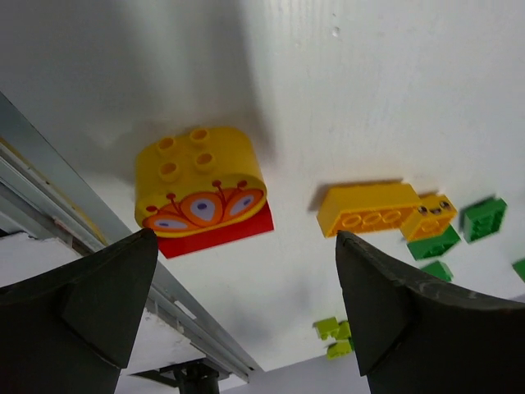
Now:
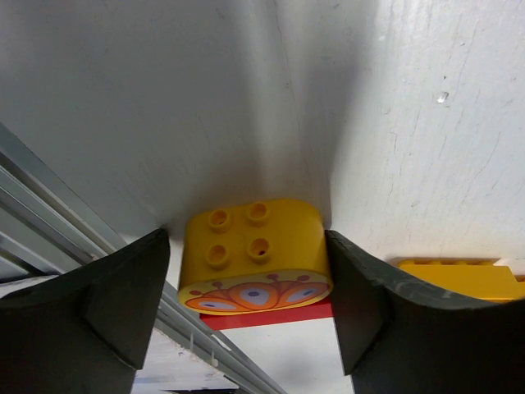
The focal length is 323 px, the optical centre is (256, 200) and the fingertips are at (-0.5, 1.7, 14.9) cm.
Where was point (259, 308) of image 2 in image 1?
[207, 224]
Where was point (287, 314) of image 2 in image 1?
[232, 231]
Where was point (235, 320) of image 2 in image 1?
[188, 243]
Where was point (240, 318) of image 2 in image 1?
[192, 240]
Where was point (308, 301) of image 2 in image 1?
[248, 213]
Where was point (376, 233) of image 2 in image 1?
[307, 160]
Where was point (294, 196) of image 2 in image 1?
[228, 125]
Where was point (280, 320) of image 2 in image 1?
[227, 239]
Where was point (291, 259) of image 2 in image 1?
[231, 165]
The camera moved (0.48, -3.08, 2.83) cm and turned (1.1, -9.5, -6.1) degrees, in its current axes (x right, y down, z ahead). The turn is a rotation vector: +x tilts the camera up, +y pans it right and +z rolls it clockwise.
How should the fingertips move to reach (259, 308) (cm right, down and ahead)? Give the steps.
Same point in image 1: (207, 224)
Lens distortion: small
With the camera's turn undone = (207, 224) rotated by (-1.1, 9.5, 6.1) degrees = (258, 227)
Shift in y = 227 - 308 = -81 px
Pixels from centre = 227 - 200 = 27 px
Depth = (focal length · move down - pixels from centre · move ahead) / shift = (323 · (-3.08) - 27 · 2.83) / (-81) = (-994.84 - 76.41) / (-81) = -1071.25 / (-81) = 13.2 cm
Right of the camera = (x - centre x) · depth / focal length = (259 - 256) · 13.2 / 323 = 0.1 cm
Down from the camera = (y - centre y) · depth / focal length = (308 - 200) · 13.2 / 323 = 4.4 cm
From the fingertips = (right, down, depth) - fingertips = (0.1, 4.4, 13.2) - (-0.5, 1.7, 14.9) = (0.6, 2.7, -1.7) cm
Between the fingers? maybe
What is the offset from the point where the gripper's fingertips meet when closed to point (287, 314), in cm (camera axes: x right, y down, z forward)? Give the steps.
Same point in image 1: (232, 231)
Lens distortion: small
With the camera's turn undone = (232, 231) rotated by (-1.1, 9.5, 6.1) degrees = (282, 237)
Shift in y = 237 - 314 = -77 px
Pixels from centre = 237 - 200 = 37 px
Depth = (focal length · move down - pixels from centre · move ahead) / shift = (323 · (-3.08) - 37 · 2.83) / (-77) = (-994.84 - 104.71) / (-77) = -1099.55 / (-77) = 14.3 cm
Right of the camera = (x - centre x) · depth / focal length = (287 - 256) · 14.3 / 323 = 1.4 cm
Down from the camera = (y - centre y) · depth / focal length = (314 - 200) · 14.3 / 323 = 5.0 cm
From the fingertips = (right, down, depth) - fingertips = (1.4, 5.0, 14.3) - (-0.5, 1.7, 14.9) = (1.9, 3.3, -0.6) cm
Between the fingers? maybe
